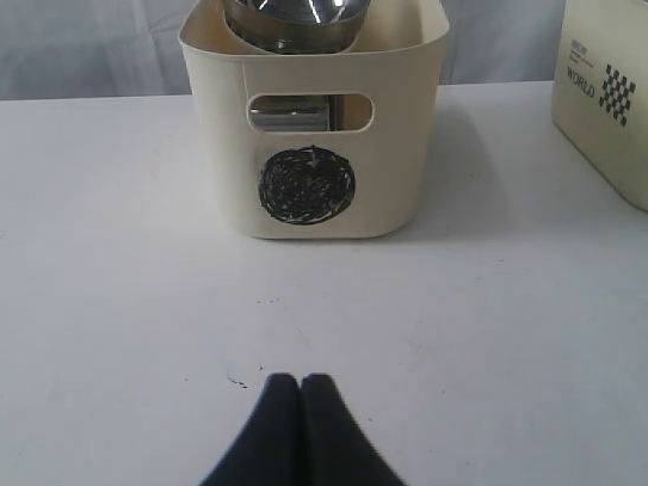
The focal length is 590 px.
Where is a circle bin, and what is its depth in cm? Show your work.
Location: (345, 182)
Endpoints: (198, 119), (432, 119)
Size in pixels = 432 − 198 = 234 px
True size ≈ 15.8 cm
Distance from the camera = focal length × true size / size in pixels = 590 × 15.8 / 234 = 39.8 cm
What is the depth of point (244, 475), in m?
0.079
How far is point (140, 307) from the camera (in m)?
0.387
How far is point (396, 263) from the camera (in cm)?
41.7
